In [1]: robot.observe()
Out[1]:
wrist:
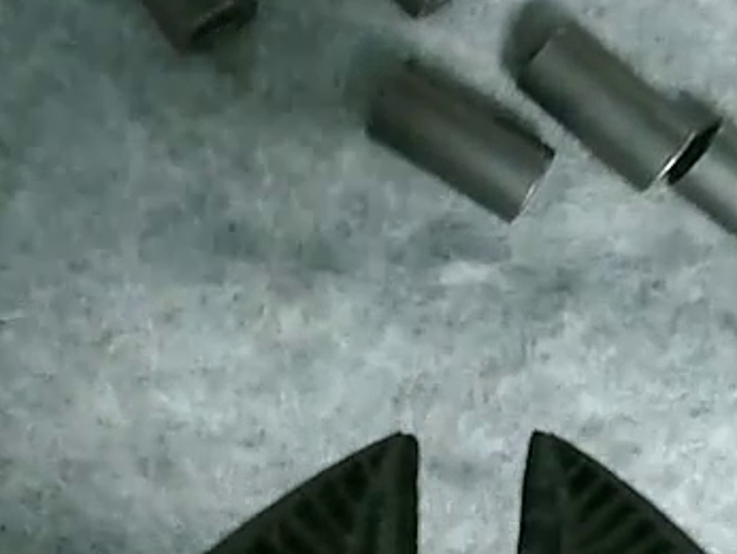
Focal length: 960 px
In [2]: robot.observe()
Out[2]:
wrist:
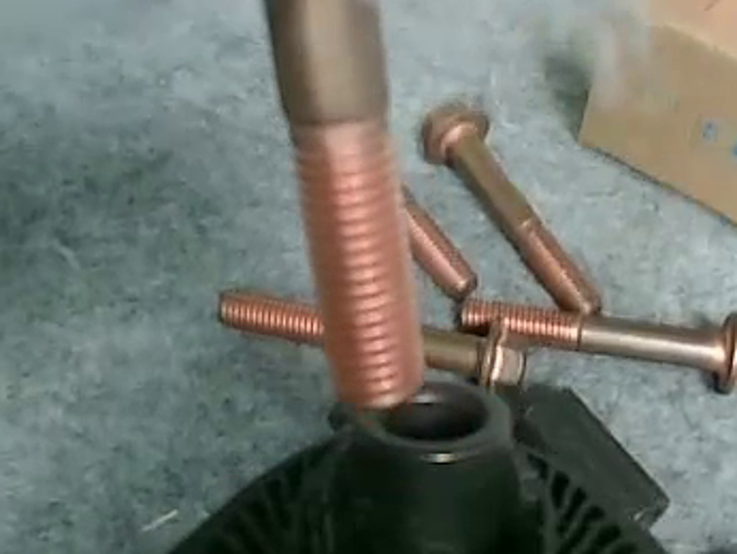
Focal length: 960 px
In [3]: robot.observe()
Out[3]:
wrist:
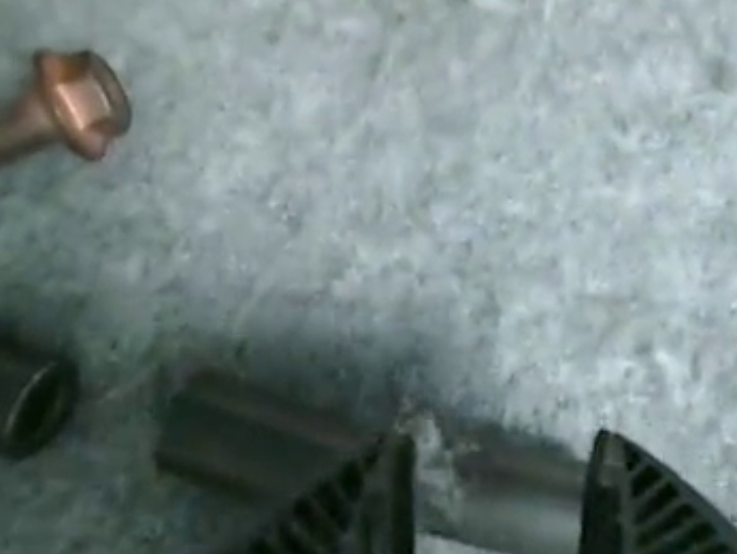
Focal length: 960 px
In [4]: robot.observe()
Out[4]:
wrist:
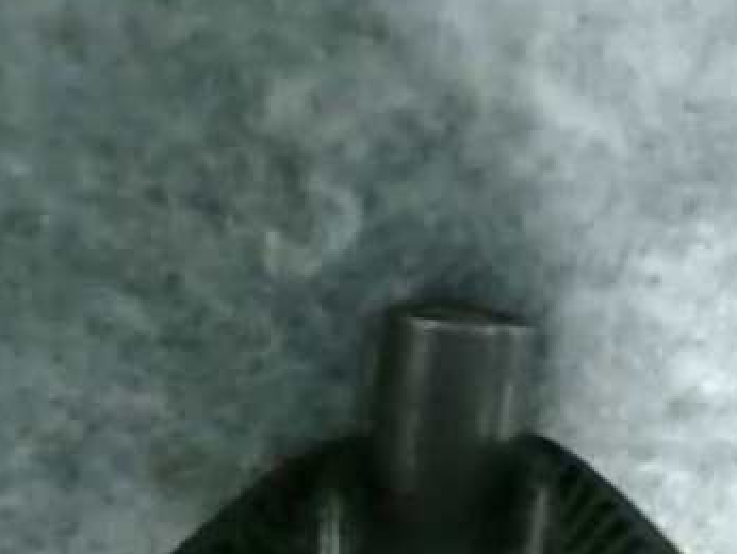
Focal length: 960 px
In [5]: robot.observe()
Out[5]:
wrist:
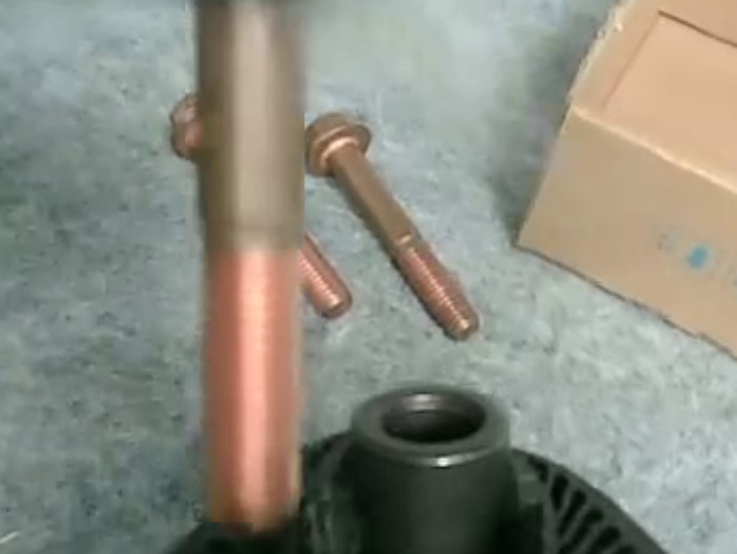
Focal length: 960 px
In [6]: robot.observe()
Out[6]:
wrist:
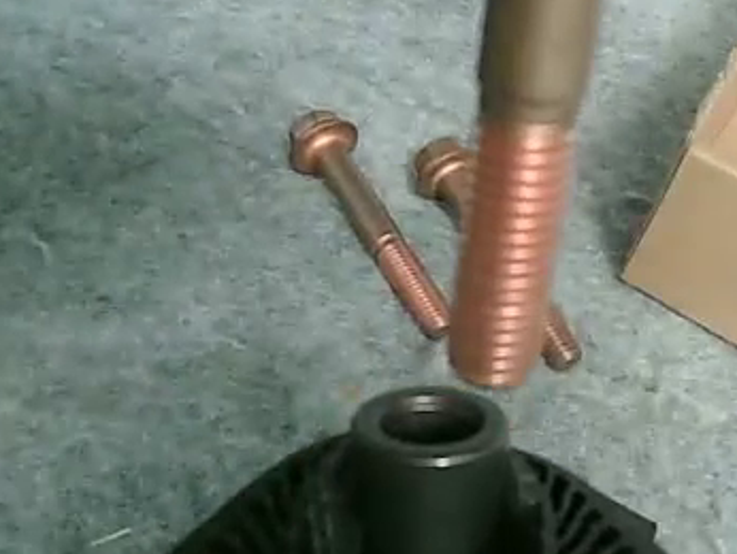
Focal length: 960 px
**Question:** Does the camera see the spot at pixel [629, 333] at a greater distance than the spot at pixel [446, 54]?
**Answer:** No.

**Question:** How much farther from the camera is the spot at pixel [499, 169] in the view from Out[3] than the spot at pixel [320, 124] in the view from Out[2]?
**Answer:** 0.09 m.

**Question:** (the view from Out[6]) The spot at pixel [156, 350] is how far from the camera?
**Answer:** 0.23 m.

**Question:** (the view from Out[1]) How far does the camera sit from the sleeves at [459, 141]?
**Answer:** 0.19 m.

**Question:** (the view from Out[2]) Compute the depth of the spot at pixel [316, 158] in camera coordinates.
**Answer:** 0.09 m.

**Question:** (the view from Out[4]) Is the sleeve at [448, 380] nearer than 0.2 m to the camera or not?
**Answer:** Yes.

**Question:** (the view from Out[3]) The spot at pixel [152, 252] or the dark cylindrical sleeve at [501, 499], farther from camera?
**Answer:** The spot at pixel [152, 252].

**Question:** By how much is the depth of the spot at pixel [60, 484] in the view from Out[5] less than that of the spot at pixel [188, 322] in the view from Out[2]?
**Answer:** 0.03 m.

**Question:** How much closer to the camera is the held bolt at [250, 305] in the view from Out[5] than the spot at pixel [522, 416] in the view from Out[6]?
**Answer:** 0.14 m.

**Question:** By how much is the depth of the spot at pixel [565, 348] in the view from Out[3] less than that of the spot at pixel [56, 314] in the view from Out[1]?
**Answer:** 0.03 m.

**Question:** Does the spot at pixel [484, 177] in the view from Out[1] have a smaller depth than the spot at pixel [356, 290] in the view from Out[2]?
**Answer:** No.

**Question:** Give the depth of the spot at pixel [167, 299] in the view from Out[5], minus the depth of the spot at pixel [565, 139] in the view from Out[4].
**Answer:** 0.13 m.

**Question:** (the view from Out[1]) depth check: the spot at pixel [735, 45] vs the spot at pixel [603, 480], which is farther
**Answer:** The spot at pixel [735, 45].

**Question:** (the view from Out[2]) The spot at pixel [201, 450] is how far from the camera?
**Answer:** 0.22 m.

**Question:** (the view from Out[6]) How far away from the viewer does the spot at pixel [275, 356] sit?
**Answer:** 0.23 m.

